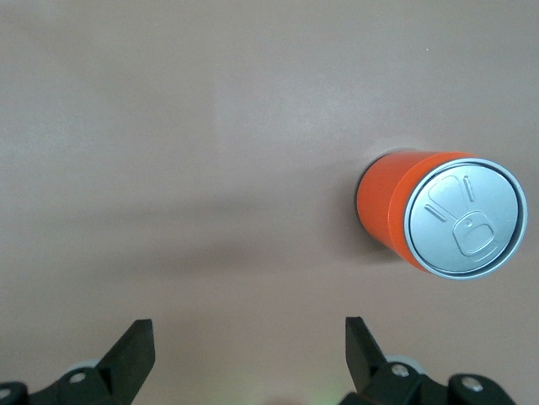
Distance and direction, both horizontal and vertical, from the gripper's aim to the can located at (443,216)? Roughly is fine.
Needs 0.24 metres right and 0.01 metres up to point at the can located at (443,216).

Where along the depth axis is the can located at (443,216), counting from the camera? Roughly is fine.
The can located at (443,216) sits about 0.43 metres away.

